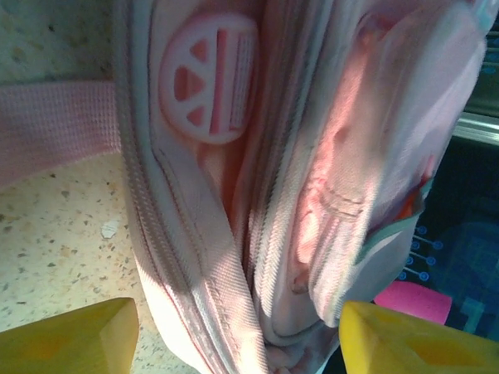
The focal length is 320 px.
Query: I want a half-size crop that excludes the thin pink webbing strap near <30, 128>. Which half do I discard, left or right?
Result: Left.
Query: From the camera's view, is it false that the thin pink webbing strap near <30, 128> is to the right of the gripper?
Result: Yes.
